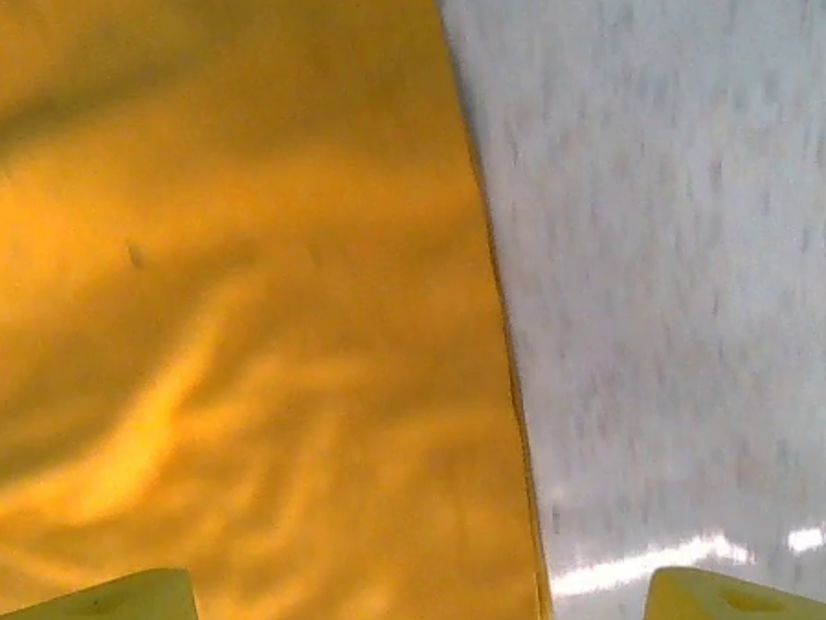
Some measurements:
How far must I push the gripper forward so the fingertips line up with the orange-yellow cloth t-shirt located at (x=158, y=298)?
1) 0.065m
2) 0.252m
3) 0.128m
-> 3)
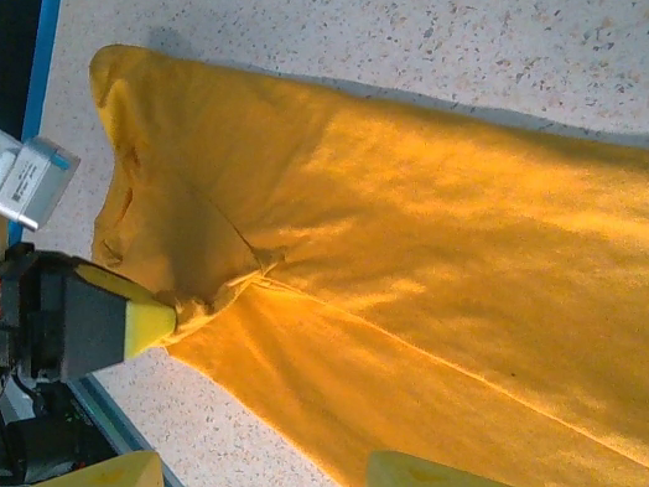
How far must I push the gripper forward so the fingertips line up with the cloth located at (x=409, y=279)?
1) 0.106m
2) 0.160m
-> 2)
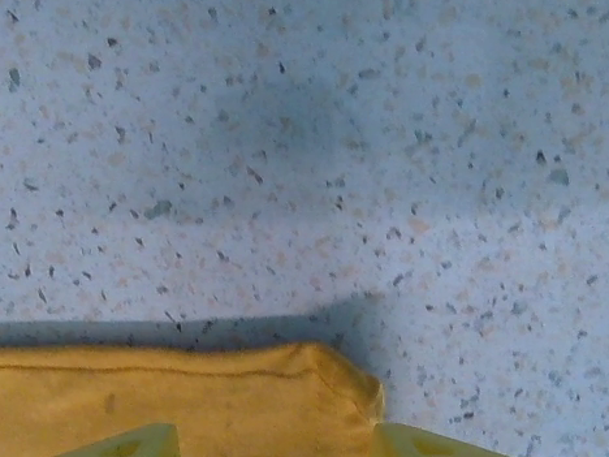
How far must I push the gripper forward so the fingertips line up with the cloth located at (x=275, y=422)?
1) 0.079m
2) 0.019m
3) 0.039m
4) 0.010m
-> 3)
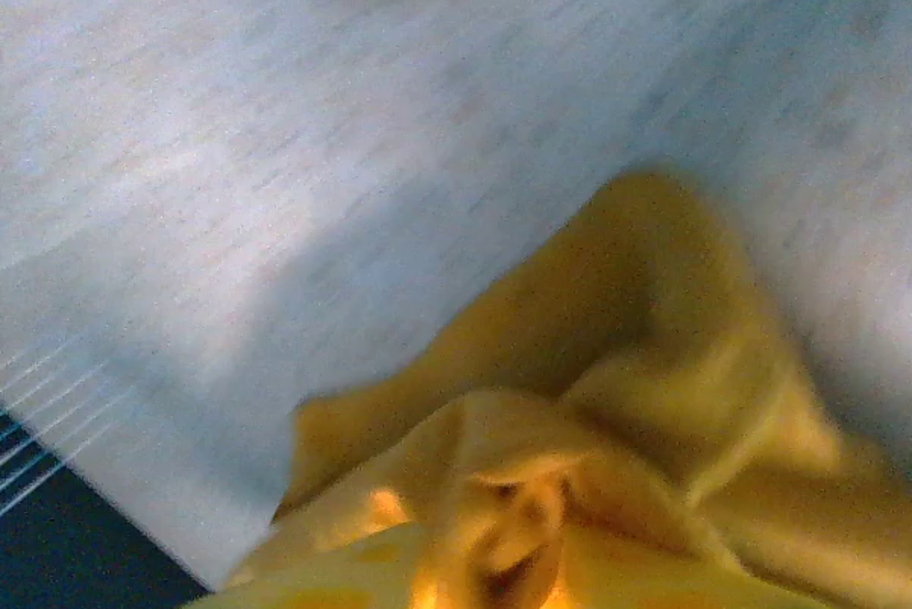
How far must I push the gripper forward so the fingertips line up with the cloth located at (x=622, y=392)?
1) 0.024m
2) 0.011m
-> 2)
